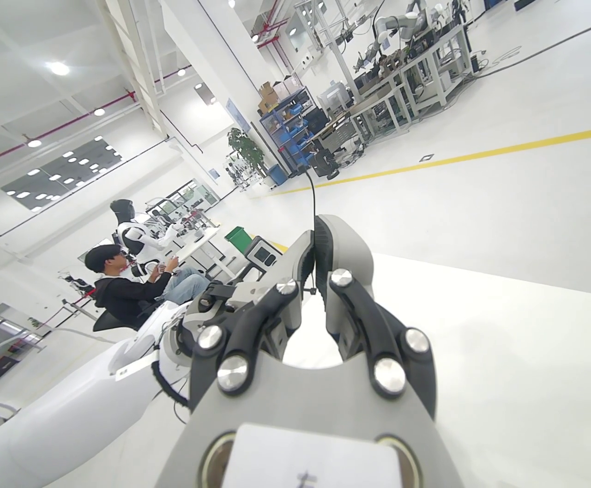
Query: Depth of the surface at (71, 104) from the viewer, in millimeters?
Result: 4364 mm.
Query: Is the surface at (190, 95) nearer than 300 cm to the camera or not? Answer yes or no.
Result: no
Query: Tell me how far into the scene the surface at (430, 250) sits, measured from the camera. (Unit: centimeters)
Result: 131.6 cm from the camera.
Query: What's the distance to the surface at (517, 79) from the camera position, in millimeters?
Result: Approximately 2389 mm.
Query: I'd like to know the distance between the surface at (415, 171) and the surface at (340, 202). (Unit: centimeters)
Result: Somewhere around 91.5 cm.
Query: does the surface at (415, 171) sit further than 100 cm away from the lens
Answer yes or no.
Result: yes
